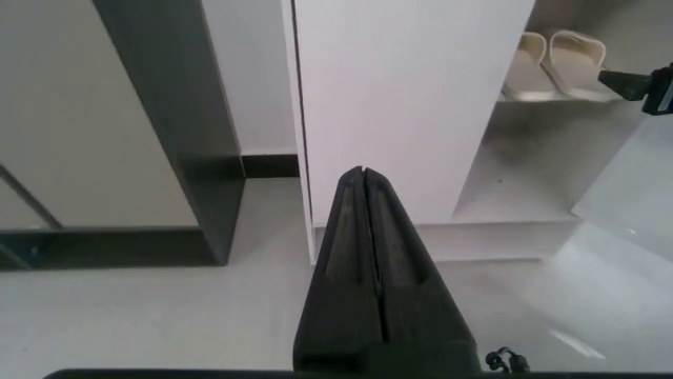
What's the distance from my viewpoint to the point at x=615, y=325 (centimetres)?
roughly 69 centimeters

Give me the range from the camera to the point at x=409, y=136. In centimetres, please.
roughly 53 centimeters

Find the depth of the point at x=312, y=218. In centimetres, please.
roughly 67 centimeters

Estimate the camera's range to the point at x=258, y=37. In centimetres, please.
roughly 70 centimeters

